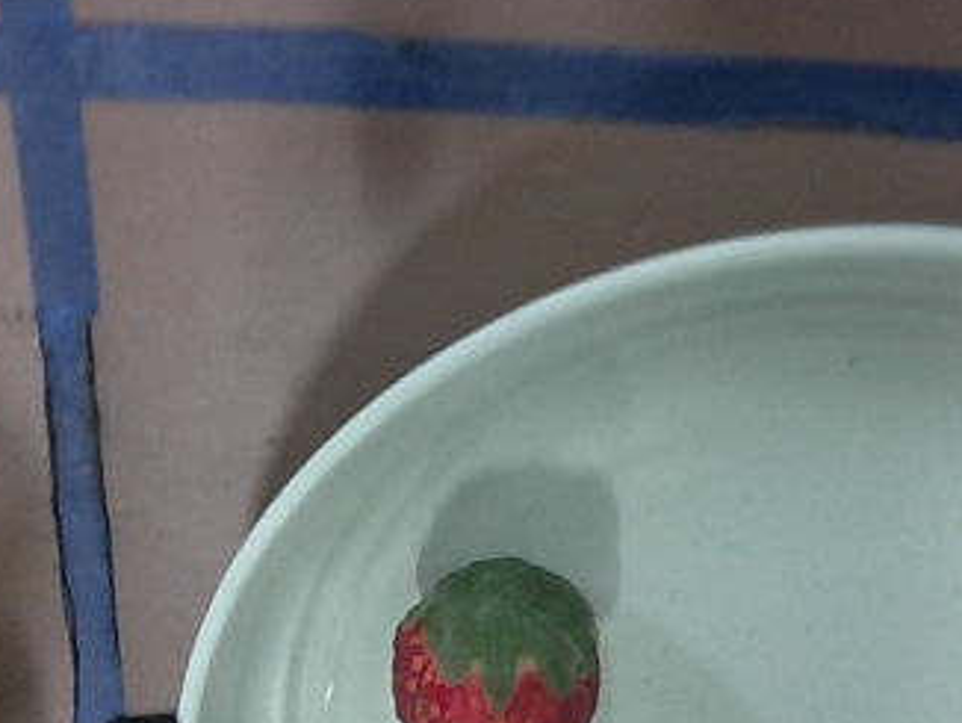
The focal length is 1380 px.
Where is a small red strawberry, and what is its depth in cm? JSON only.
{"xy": [497, 653], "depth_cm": 19.1}
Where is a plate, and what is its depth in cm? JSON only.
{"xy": [877, 491], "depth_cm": 20.4}
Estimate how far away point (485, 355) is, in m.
0.175
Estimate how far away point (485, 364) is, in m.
0.177
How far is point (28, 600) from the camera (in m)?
0.228
